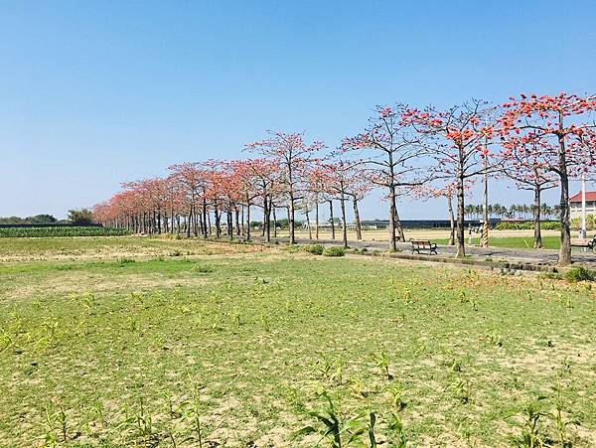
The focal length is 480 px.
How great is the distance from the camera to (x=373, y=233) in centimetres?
7456

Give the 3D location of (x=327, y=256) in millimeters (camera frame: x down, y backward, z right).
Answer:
(1943, -28219, 1737)

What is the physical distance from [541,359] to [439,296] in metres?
5.57

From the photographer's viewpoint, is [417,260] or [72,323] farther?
[417,260]

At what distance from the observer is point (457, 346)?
7430 mm

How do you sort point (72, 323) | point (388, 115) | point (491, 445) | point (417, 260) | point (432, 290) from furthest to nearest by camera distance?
point (388, 115) > point (417, 260) > point (432, 290) > point (72, 323) > point (491, 445)

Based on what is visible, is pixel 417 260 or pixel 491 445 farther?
pixel 417 260

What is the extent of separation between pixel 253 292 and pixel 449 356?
24.5 ft

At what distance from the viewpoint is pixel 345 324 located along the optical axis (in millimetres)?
9219

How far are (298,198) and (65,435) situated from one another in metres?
39.8

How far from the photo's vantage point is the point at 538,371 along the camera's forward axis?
20.3 feet

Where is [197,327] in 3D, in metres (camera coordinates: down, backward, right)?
(2.01, -9.24, -1.96)

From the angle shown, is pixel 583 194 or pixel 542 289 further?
pixel 583 194

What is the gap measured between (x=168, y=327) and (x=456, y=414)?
20.2 feet

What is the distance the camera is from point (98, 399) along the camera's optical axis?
5598 millimetres

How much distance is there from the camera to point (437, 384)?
18.6 ft

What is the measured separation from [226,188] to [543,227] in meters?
49.6

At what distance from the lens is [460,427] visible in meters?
4.36

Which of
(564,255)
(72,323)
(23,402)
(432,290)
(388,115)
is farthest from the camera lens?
(388,115)

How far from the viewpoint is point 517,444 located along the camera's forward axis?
13.4 ft

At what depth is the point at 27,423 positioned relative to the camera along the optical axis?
4988 mm

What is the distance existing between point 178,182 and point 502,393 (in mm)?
68504

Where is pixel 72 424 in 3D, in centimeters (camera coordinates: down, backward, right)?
(207, -491, -233)
